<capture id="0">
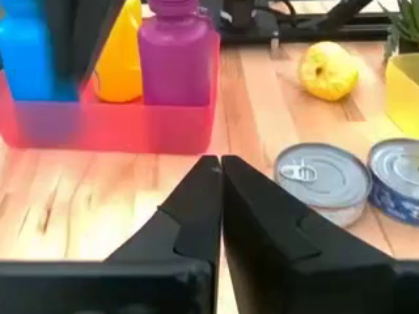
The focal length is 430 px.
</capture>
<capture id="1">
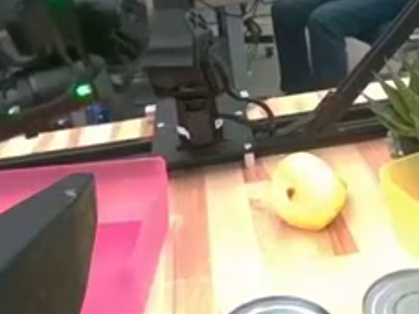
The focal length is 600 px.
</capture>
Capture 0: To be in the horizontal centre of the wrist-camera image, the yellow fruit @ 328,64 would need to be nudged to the left.
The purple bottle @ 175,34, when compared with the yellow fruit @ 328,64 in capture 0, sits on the left.
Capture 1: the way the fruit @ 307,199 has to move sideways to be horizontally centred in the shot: left.
